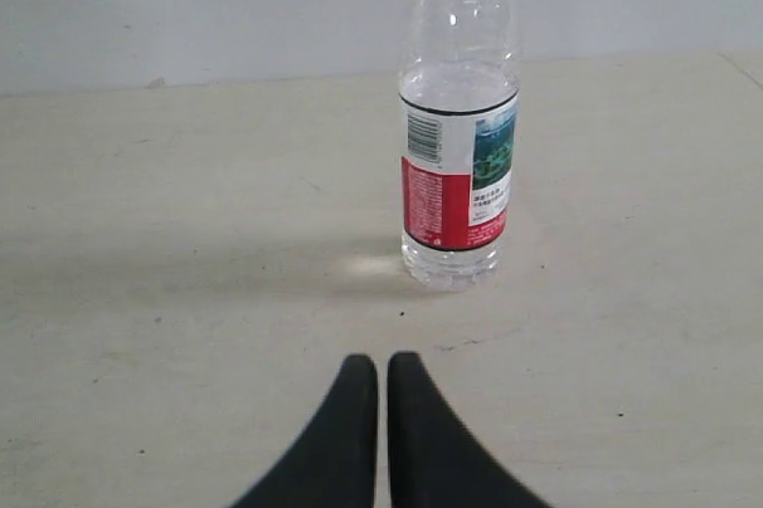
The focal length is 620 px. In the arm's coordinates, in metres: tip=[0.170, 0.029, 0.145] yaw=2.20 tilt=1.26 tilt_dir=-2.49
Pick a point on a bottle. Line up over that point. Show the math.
Bottle: at (460, 169)
Going straight down, the gripper lands: below the image
Offset right in the image: about 0.038 m
Offset up in the image: about 0.203 m
Image right, in the arm's axes = (cos(yaw), sin(yaw)) = (cos(2.20), sin(2.20)) = (-0.589, 0.808)
Image up, in the arm's axes = (-sin(yaw), cos(yaw)) = (-0.808, -0.589)
Move = offset right * image right + offset up * image up = 0.038 * (-0.589, 0.808) + 0.203 * (-0.808, -0.589) = (-0.186, -0.089) m
Goal = tip + move = (0.170, 0.029) + (-0.186, -0.089) = (-0.016, -0.060) m
Length of the move = sqrt((-0.186)^2 + (-0.089)^2) = 0.206 m
Already lined up (within 0.02 m)? 0.206 >= 0.02, so no
